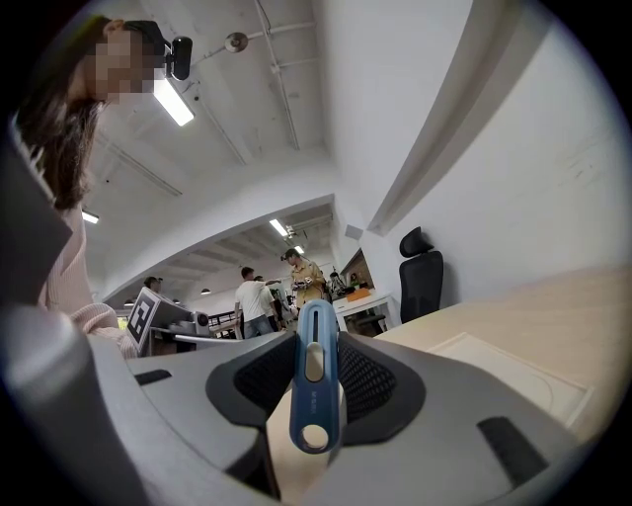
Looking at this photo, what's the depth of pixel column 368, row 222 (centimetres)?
163.7 cm from the camera.
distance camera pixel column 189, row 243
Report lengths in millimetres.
Close to 2087 mm.
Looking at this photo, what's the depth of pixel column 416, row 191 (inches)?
About 35.4 in.
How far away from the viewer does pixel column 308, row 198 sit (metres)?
I'd say 2.093 m.
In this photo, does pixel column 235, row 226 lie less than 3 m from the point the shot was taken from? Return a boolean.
true
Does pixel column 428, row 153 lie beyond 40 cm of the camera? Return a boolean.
true
